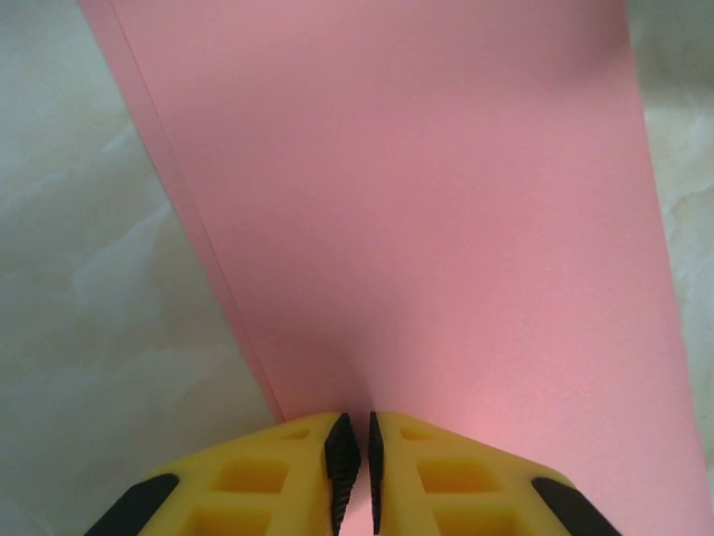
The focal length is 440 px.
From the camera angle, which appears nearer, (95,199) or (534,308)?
(95,199)

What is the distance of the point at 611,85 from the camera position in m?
0.092

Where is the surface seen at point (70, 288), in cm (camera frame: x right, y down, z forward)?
(-4.3, 0.3, 6.7)

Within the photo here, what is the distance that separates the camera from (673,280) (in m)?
0.109

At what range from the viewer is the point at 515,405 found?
9.9 cm

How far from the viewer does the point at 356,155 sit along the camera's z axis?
78mm

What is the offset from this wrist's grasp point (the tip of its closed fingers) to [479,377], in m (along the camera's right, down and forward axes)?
(0.027, -0.011, 0.001)

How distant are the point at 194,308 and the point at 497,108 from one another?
0.067 meters

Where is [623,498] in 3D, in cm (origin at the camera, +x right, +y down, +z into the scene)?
(7.3, 6.0, 11.6)

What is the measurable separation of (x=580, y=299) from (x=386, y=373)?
0.049 meters

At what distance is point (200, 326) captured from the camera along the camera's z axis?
0.074 metres

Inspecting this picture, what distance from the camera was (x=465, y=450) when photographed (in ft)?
0.235

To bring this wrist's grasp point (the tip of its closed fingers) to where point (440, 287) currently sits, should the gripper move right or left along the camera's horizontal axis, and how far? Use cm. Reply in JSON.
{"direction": "right", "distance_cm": 1.7}

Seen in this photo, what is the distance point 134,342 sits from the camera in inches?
2.81

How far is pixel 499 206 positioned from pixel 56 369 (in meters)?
0.084

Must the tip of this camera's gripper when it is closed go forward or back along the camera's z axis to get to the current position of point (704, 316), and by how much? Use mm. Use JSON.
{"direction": "forward", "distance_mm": 21}

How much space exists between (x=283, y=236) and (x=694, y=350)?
11.3 cm

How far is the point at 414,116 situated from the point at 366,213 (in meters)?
0.020

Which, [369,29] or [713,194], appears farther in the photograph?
[713,194]

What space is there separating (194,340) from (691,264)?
11.9cm

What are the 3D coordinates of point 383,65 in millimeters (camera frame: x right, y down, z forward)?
(6, -36, 77)

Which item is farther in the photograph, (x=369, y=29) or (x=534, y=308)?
(x=534, y=308)

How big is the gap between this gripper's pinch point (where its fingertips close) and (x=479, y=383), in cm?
2.9

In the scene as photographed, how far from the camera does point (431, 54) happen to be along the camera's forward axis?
3.11 inches

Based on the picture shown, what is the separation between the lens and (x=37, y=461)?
70 millimetres
